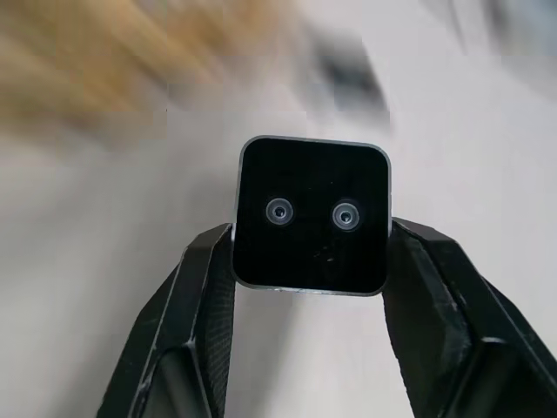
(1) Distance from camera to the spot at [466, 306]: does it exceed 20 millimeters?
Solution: yes
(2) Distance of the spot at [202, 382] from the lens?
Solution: 62 millimeters from the camera.
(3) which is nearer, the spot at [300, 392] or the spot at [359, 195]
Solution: The spot at [359, 195].
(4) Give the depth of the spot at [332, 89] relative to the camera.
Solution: The spot at [332, 89] sits about 225 millimeters away.
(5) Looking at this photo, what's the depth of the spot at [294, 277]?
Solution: 90 millimeters.
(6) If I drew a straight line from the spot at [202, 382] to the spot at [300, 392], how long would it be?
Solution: Just about 81 millimeters.
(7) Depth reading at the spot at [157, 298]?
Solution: Around 68 millimeters.
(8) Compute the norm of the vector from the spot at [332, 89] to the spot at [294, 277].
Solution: Around 168 millimeters.
